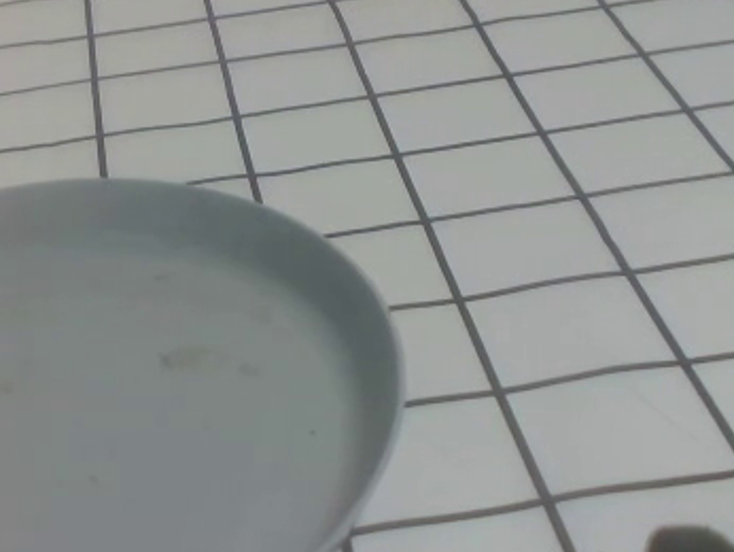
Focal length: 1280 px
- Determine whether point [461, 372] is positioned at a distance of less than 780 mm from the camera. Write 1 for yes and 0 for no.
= 1
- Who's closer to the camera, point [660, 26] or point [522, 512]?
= point [522, 512]
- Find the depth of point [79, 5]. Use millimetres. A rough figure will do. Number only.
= 548
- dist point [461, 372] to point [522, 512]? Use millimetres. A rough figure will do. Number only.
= 53
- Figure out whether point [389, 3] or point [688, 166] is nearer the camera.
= point [688, 166]
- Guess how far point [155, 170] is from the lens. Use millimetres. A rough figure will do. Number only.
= 440
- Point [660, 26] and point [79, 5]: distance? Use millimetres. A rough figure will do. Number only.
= 235
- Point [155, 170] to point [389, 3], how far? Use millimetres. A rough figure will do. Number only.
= 144
